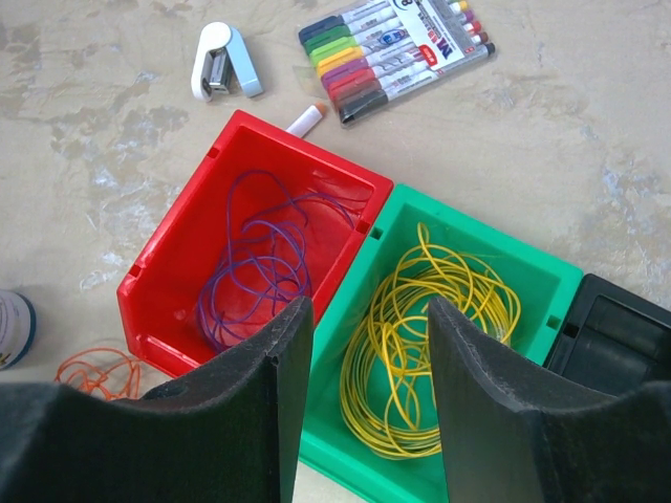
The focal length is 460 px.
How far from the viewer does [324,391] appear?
1.014ft

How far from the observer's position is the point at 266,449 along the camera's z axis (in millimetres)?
86

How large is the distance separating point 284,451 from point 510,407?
0.059 meters

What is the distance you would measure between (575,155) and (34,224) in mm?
450

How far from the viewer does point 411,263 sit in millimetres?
307

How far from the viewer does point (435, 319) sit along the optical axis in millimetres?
131

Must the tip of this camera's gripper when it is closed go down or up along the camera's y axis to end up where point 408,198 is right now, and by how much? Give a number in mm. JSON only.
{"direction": "up", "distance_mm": 49}

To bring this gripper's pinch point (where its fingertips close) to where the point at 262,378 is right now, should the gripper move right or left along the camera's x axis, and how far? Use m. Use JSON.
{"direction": "left", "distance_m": 0.025}

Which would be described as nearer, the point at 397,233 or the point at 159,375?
the point at 397,233

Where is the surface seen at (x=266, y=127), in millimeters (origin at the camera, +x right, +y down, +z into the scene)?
(-44, -80, 300)

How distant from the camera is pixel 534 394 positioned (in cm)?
6.9

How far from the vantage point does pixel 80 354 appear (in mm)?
368

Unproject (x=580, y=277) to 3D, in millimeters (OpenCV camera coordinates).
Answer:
(137, 14, 242)

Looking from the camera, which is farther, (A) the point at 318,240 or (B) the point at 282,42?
(B) the point at 282,42

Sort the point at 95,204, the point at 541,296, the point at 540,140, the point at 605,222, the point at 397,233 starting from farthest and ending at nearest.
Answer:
the point at 95,204
the point at 540,140
the point at 605,222
the point at 397,233
the point at 541,296

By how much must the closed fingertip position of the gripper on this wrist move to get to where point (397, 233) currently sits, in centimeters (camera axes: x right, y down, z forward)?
(2.8, -2.9, 13.3)

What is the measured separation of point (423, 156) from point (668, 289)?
205 mm

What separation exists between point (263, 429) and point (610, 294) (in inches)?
8.75

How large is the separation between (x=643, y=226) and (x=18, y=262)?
1.636 ft

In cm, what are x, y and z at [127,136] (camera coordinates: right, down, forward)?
(-18.1, -10.0, 41.4)

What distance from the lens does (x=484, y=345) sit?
0.321 feet

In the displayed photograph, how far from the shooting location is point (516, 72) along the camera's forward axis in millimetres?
368

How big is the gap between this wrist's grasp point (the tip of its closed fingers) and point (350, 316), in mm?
131

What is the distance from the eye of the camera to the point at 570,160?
34.1cm

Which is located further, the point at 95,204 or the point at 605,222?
the point at 95,204

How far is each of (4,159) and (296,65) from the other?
273 millimetres

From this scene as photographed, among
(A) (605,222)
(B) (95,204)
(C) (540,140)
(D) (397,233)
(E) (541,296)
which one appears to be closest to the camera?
(E) (541,296)
